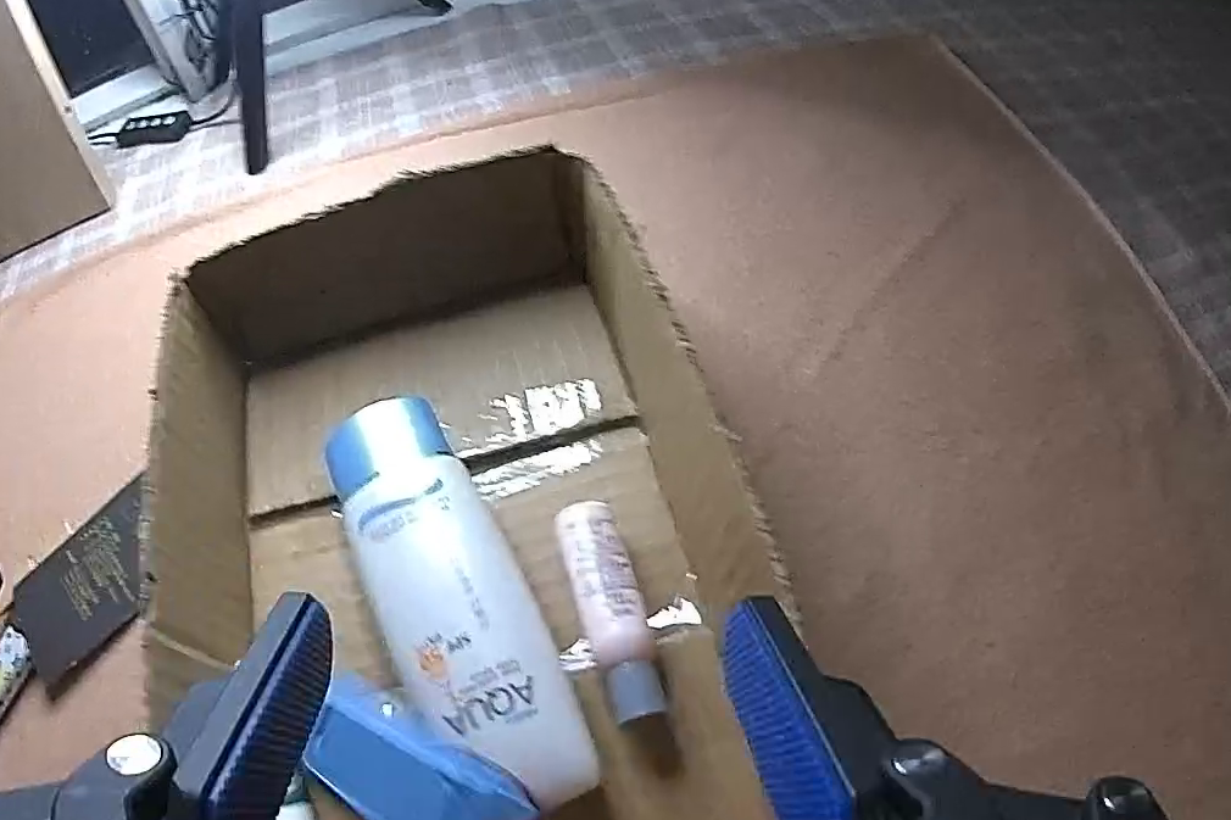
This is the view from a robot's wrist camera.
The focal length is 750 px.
Input: If the image were flipped vertically, which would be further left, the white bottle seen at [475, 660] or the black card seen at [83, 589]?
Output: the black card
Input: In a mirror-image copy of this picture, where would the white bottle seen at [475, 660] be relative to the black card seen at [83, 589]: left or right?
Output: left
